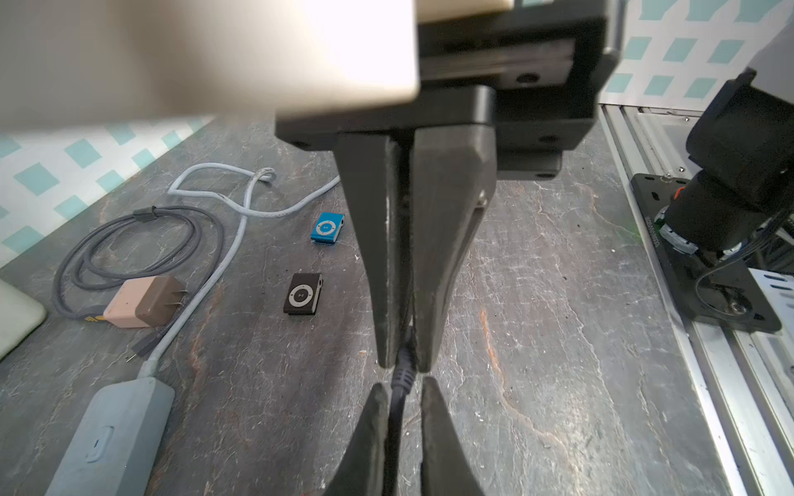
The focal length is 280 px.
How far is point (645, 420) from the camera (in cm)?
20.3
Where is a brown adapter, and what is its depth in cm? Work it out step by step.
Pixel: (144, 304)
Edge pixels: (142, 277), (145, 327)
Apparent size = sqrt((145 - 142)^2 + (327 - 277)^2) = 50 px
True size ≈ 4.5 cm
Depth = focal length * true size / apparent size = 280 * 4.5 / 50 = 25.2 cm
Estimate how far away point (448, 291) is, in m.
0.102
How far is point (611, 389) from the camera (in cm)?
21.7
